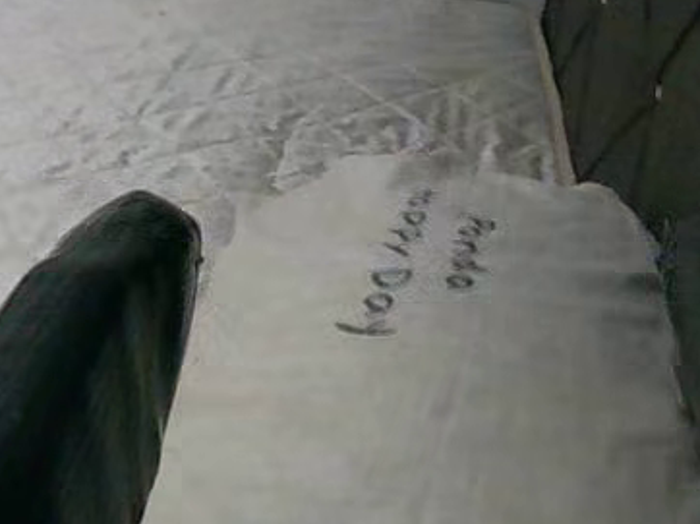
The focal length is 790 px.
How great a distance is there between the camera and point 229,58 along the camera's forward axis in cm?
103.0

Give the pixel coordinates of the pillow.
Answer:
(426, 405)

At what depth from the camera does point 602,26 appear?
2.663ft

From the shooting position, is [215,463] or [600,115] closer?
[215,463]

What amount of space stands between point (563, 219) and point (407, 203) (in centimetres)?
10.5

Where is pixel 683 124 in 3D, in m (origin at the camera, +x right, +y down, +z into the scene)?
(0.231, -0.095, 0.532)

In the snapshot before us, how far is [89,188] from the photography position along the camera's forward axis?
2.526 feet

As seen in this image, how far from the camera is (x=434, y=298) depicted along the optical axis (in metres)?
0.424

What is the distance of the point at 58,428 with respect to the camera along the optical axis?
0.064m

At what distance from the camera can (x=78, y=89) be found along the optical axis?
92.9 cm

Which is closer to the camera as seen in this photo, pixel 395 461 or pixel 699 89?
pixel 395 461

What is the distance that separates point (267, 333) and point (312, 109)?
56.7 centimetres

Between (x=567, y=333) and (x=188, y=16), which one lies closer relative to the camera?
(x=567, y=333)

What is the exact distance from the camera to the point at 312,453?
1.145ft

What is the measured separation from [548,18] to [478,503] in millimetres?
990

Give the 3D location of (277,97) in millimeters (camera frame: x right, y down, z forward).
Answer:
(-88, -201, 950)

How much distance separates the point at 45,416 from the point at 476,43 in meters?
1.132

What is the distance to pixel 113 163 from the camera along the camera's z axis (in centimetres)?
80.8
